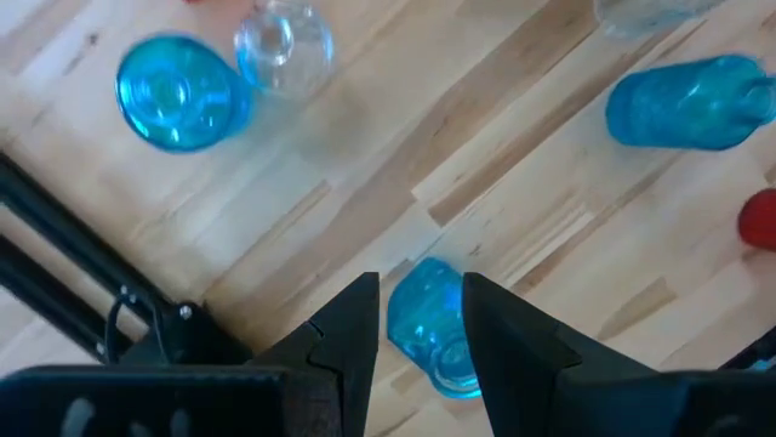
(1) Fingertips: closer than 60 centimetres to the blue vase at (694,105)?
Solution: Yes
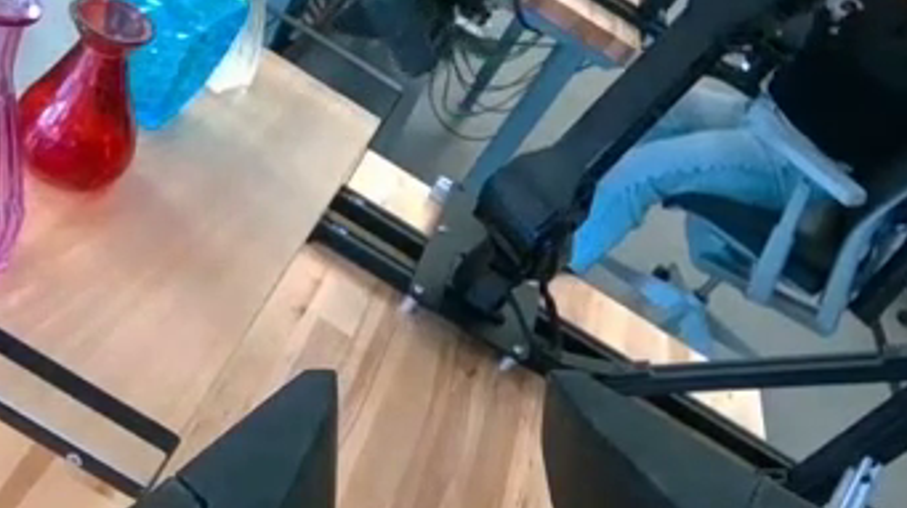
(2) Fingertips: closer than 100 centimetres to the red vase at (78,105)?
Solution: Yes
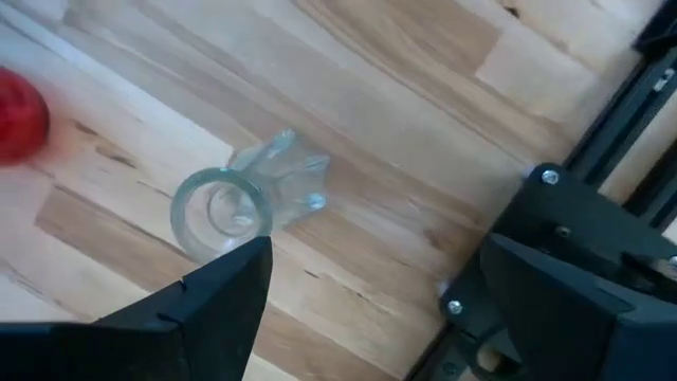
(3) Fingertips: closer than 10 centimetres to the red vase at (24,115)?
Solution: No
